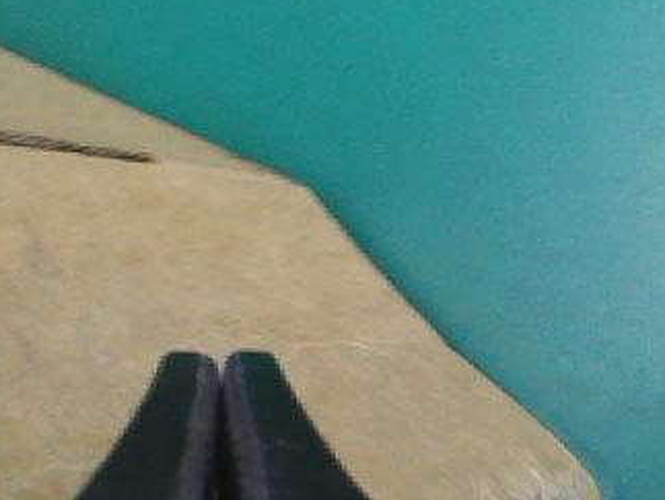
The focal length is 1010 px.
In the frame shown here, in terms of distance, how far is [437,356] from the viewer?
25.6cm

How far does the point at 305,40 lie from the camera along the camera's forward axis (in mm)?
301

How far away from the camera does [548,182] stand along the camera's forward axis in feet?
0.872

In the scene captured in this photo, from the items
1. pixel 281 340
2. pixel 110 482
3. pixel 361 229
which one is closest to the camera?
pixel 110 482

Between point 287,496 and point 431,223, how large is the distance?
0.637ft

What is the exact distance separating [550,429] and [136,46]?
17.5 cm

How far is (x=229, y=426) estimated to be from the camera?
0.101 meters

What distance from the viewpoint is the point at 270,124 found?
0.304 meters

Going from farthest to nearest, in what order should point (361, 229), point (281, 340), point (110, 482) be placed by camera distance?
point (361, 229)
point (281, 340)
point (110, 482)

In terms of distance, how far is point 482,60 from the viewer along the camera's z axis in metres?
0.277

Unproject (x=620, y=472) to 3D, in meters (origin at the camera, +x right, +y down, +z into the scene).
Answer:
(0.065, 0.050, 0.251)

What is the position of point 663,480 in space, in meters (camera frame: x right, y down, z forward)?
(0.073, 0.051, 0.247)

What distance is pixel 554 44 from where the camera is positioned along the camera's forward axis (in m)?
0.269

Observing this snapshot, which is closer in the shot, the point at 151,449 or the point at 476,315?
the point at 151,449

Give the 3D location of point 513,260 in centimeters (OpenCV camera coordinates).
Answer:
(4.5, 0.2, 26.8)

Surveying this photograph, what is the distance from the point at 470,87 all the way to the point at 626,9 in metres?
0.043

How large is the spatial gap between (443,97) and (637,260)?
0.065 metres

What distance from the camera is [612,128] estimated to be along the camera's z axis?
26.1 cm

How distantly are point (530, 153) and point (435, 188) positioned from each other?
2.6 cm

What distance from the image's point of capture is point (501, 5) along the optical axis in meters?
0.276

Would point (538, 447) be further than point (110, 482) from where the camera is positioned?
Yes

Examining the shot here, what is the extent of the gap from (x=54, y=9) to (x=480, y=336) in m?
0.191
